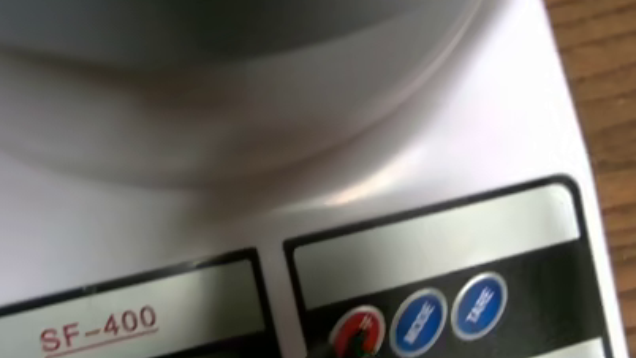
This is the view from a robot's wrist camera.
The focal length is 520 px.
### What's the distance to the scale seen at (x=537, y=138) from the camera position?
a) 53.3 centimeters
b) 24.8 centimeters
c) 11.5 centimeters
c) 11.5 centimeters

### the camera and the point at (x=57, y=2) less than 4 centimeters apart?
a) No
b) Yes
a) No

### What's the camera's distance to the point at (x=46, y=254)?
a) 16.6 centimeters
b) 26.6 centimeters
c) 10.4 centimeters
c) 10.4 centimeters

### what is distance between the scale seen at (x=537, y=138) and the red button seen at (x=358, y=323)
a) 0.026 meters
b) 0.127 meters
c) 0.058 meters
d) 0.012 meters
c) 0.058 meters

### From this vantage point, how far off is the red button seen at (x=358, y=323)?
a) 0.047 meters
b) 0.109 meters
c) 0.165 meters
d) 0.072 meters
b) 0.109 meters

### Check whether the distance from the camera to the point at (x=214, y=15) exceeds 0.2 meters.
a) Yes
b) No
b) No

